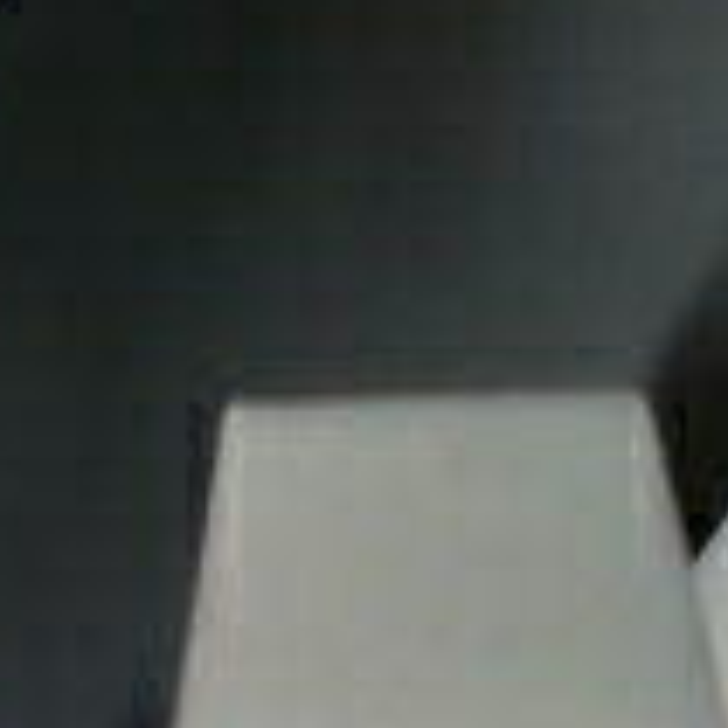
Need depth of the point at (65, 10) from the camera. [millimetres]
The depth of the point at (65, 10) is 150 millimetres.

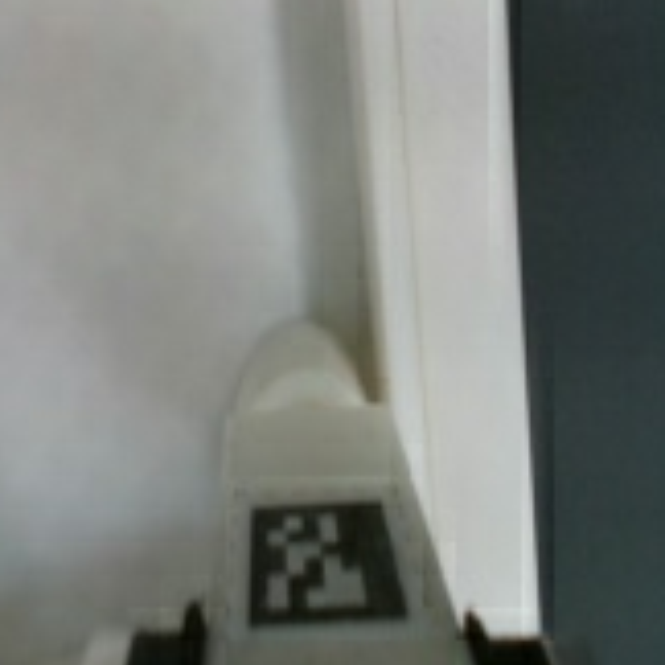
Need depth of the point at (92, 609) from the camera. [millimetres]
The depth of the point at (92, 609) is 159 millimetres.

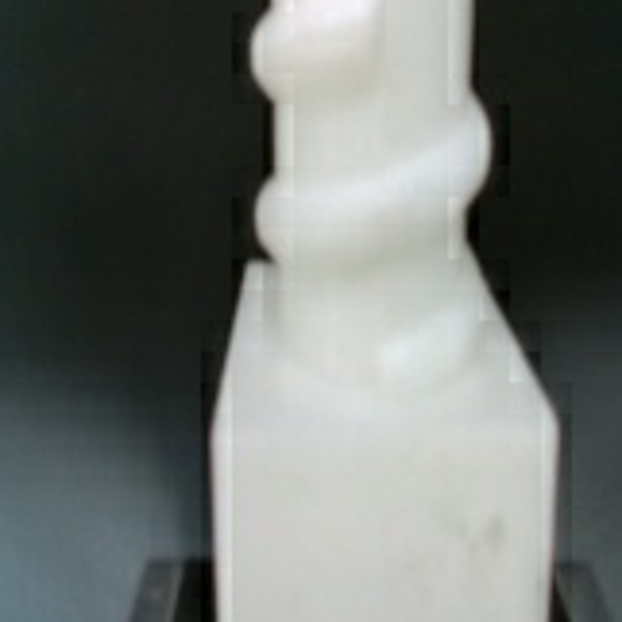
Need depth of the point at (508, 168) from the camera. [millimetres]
The depth of the point at (508, 168) is 85 millimetres.

